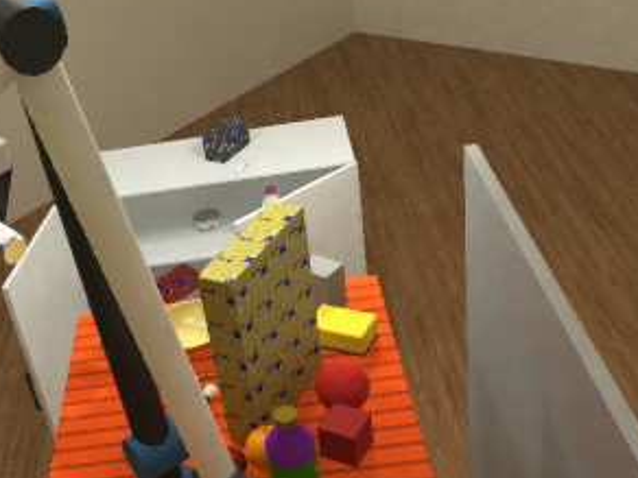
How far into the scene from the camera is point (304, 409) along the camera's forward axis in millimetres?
1369

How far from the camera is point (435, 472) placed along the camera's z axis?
2463 mm

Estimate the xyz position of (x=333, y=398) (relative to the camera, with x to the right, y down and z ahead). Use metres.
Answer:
(0.018, 0.226, 1.317)

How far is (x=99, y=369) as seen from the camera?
1492mm

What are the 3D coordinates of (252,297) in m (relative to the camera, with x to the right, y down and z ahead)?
(-0.088, 0.077, 1.208)

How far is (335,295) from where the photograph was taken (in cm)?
155.4

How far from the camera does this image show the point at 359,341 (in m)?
1.445

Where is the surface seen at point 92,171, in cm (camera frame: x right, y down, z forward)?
(-19.1, -5.8, 77.1)

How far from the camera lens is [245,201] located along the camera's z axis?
2.843 m

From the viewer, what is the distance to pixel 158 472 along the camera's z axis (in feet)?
3.803

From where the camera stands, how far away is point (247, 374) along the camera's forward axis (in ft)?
4.035

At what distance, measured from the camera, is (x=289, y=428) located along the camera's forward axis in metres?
1.133
